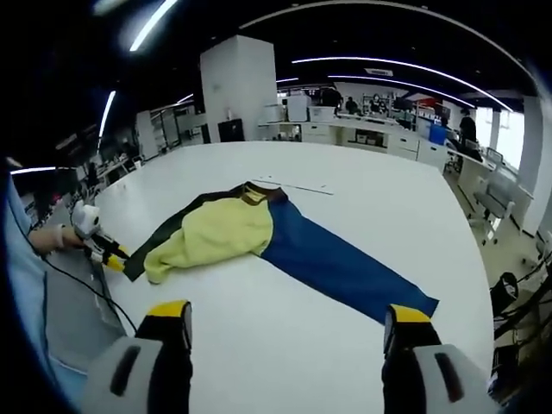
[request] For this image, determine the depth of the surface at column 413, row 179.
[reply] 22.7 inches.
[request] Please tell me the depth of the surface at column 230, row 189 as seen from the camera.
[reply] 22.9 inches.
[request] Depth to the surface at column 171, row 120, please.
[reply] 182.5 inches.
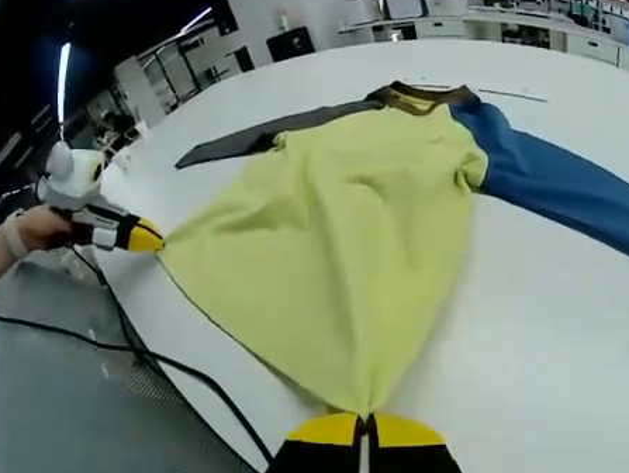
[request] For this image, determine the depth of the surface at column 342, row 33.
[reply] 93.8 inches.
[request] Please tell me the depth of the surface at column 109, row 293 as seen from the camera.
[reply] 14.0 inches.
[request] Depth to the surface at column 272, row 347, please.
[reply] 7.6 inches.
